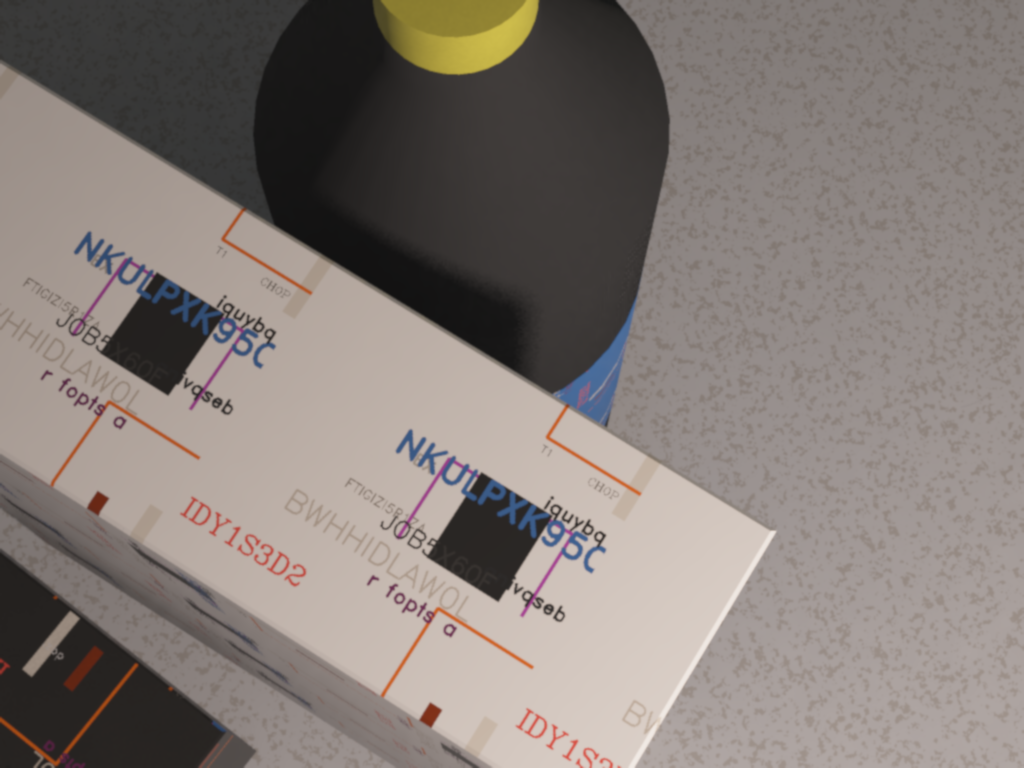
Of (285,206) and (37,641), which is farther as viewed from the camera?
(37,641)

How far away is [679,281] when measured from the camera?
2.176 feet

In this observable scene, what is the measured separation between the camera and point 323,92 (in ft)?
1.297

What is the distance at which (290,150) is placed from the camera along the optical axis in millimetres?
411

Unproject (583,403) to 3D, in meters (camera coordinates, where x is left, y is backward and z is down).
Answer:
(-0.019, -0.528, 0.005)

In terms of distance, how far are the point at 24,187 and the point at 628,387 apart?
31.7 centimetres

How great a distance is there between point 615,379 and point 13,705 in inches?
7.40

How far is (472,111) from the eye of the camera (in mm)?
375

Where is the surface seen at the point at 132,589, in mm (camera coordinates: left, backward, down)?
(106, -568, 58)

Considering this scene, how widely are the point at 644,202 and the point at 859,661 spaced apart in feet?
0.849

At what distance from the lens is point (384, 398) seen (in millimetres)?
356

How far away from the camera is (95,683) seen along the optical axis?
1.827 ft

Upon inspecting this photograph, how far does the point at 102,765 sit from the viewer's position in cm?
55.1

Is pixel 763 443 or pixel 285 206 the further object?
pixel 763 443

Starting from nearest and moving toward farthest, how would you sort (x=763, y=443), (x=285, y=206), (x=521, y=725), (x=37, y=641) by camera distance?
1. (x=521, y=725)
2. (x=285, y=206)
3. (x=37, y=641)
4. (x=763, y=443)

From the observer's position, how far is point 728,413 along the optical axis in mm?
652

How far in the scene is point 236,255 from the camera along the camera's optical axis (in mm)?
363

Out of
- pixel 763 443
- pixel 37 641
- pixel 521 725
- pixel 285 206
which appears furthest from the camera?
pixel 763 443

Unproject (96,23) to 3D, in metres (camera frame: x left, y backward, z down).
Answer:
(0.140, -0.685, -0.122)

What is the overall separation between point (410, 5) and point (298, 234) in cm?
8.1

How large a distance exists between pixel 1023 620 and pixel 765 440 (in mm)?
98

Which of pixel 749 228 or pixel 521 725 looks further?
pixel 749 228

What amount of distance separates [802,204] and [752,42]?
0.196ft
